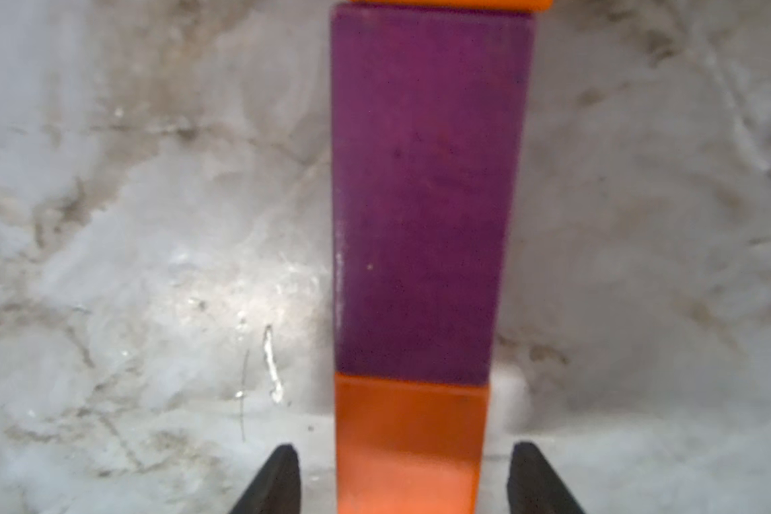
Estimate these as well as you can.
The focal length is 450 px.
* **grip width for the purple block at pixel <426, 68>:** 0.03 m
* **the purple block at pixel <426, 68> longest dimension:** 0.06 m
